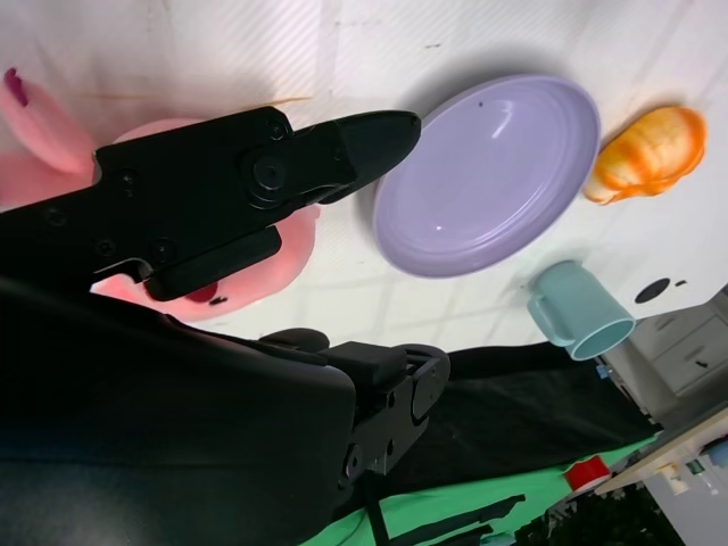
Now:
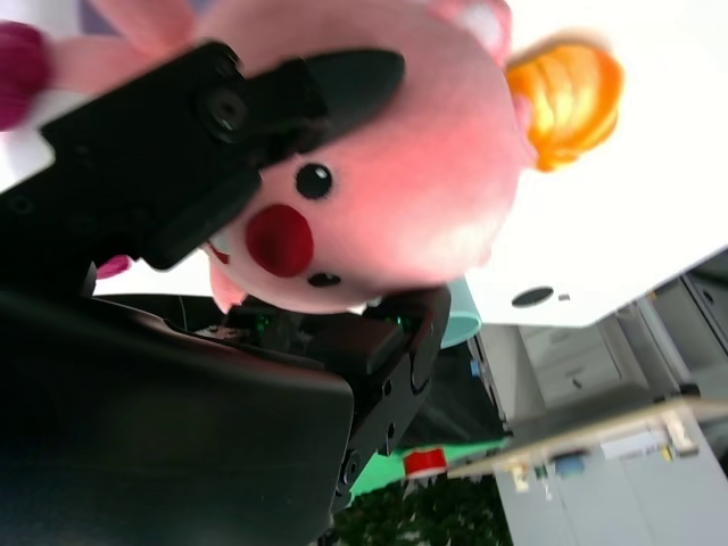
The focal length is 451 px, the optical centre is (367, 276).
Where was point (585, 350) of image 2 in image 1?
[697, 328]
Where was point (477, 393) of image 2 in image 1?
[614, 394]
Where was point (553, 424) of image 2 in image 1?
[691, 412]
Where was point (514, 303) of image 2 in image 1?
[637, 301]
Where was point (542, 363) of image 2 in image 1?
[655, 353]
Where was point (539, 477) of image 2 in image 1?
[695, 471]
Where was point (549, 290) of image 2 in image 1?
[667, 281]
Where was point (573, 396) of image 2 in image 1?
[702, 377]
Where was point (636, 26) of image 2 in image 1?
[698, 82]
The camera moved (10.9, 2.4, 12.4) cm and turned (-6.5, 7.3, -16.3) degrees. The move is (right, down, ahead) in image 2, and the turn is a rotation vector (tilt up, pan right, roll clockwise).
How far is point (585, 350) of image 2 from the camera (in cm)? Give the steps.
Match in image 1: (697, 328)
Lens distortion: small
With the camera's turn undone = (697, 328) rotated by (6.5, -7.3, 16.3) degrees = (594, 350)
Disparity in x = 594 - 585 = 9 px, too small to triangulate
Estimated depth ≈ 179.1 cm
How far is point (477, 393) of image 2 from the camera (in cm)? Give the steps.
Match in image 1: (614, 394)
Lens distortion: small
With the camera's turn undone = (614, 394) rotated by (6.5, -7.3, 16.3) degrees = (507, 388)
Disparity in x = 507 - 477 = 30 px
Pixels from centre = 507 - 367 = 140 px
Depth = (focal length × move right - pixels from centre × move ahead) / disparity = (451 × 10.9 - 140 × 12.4) / 30 = (4915.9 - 1736) / 30 = 3179.9 / 30 = 106.0 cm
